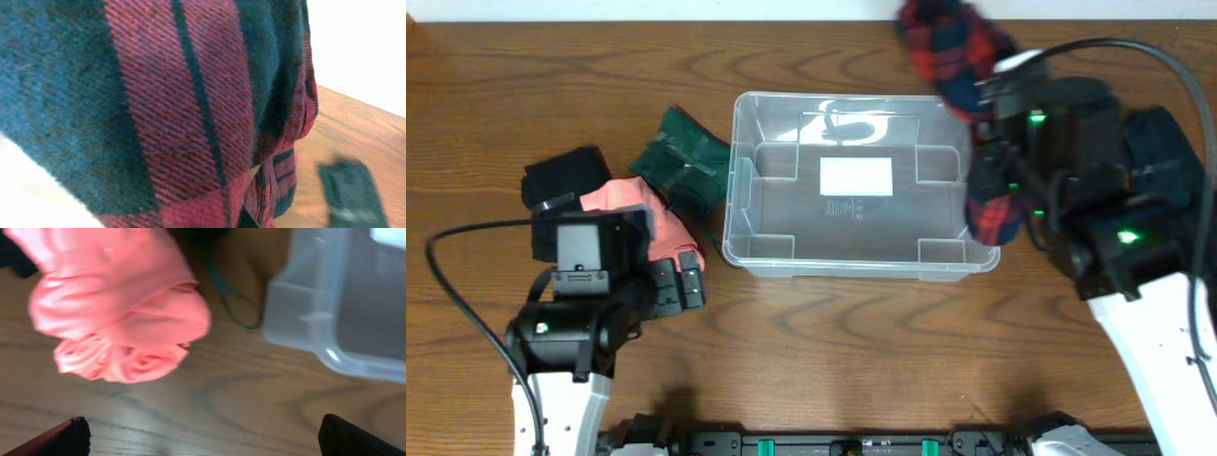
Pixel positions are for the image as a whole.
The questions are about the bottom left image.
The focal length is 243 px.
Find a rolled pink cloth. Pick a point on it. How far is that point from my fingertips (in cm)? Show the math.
Where the fingertips would meet: pixel (197, 428), depth: about 9.5 cm
Rolled pink cloth: pixel (120, 290), depth: about 21.0 cm
Ahead = object depth - fingertip depth = 21.0 - 9.5 = 11.5 cm
Right of the fingertips: about -6.8 cm
Down from the fingertips: about -7.9 cm
Total distance = sqrt(ahead^2 + right^2 + down^2) = sqrt(11.5^2 + (-6.8)^2 + (-7.9)^2) = 15.5 cm
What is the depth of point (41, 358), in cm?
24.4
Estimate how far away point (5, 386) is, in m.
0.239
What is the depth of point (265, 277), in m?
0.277
